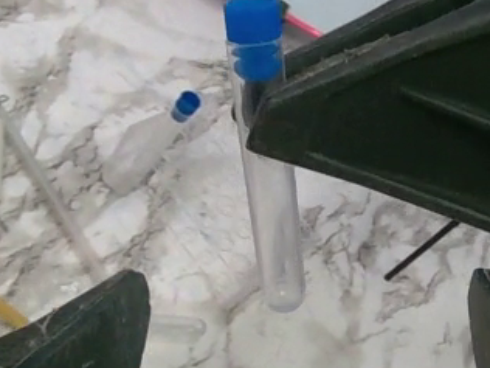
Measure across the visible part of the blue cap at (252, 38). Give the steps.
True size ≈ 1.2 cm
Endpoints: (227, 38), (279, 38)
Size in the image = 279 - 227 = 52 px
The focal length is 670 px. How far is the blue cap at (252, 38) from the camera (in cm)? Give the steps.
Distance from the camera = focal length * true size / size in the image = 670 * 1.2 / 52 = 15.5 cm
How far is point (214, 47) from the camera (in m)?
0.555
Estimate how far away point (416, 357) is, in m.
0.521
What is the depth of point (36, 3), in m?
0.477
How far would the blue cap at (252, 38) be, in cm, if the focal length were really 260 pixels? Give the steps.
Distance from the camera = focal length * true size / size in the image = 260 * 1.2 / 52 = 6.0 cm
